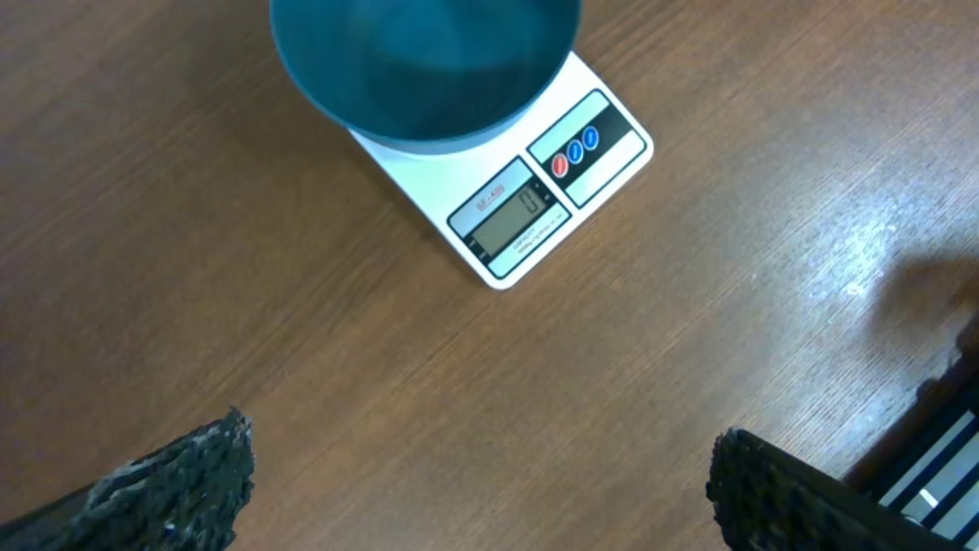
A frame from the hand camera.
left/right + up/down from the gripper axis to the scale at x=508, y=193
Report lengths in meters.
Right 0.012 meters, down 0.026 meters
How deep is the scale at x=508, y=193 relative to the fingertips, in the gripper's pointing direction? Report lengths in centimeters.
25.5 centimeters
